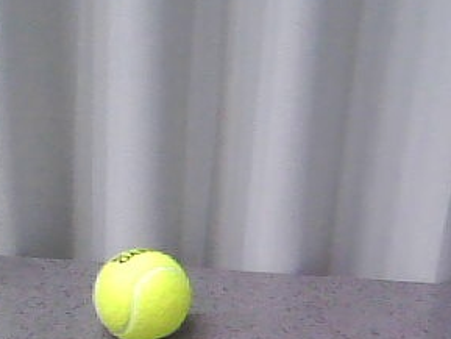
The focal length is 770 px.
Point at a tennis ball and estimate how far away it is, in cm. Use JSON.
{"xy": [142, 296], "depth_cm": 51.4}
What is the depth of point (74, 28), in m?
0.66
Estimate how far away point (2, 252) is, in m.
0.69
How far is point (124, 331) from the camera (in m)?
0.53
